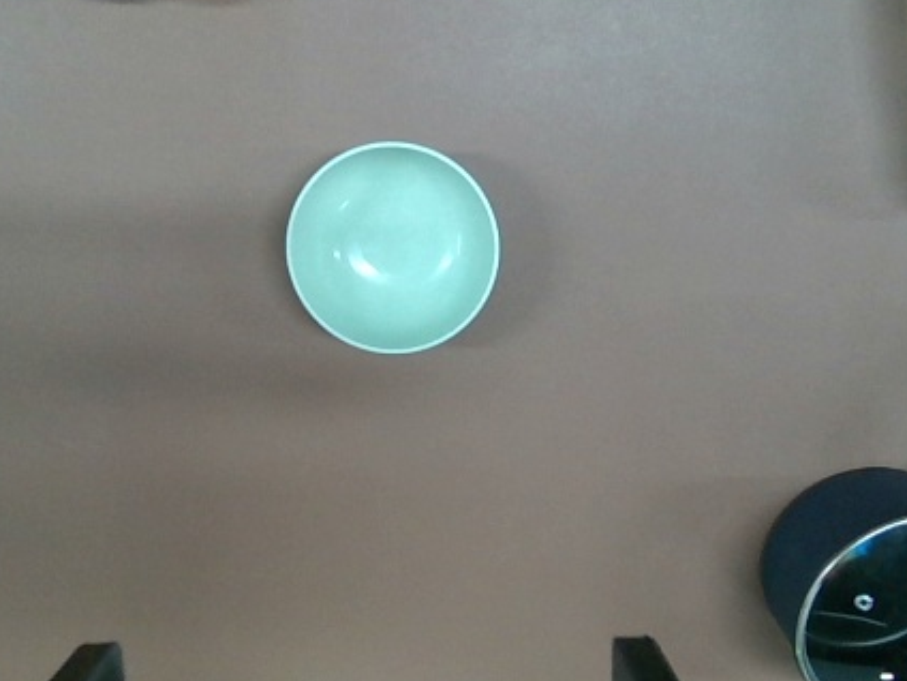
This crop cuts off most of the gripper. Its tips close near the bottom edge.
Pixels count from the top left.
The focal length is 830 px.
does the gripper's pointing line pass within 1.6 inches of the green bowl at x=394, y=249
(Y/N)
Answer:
N
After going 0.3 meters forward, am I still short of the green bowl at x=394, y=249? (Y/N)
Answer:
Y
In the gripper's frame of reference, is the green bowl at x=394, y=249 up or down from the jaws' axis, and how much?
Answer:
up: 3.1 inches
